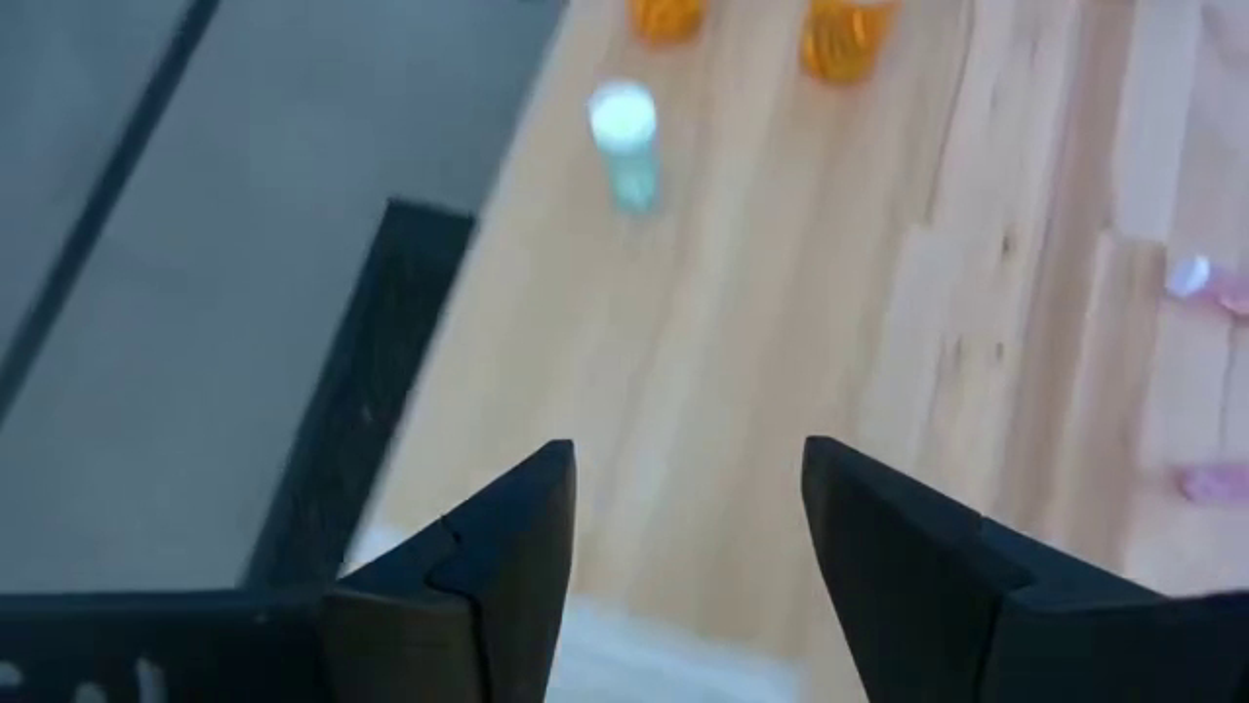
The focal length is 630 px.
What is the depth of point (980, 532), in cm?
7.0
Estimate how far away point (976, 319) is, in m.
0.429
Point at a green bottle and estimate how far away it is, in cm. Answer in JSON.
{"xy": [625, 141], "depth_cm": 26.4}
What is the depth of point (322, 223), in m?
1.365
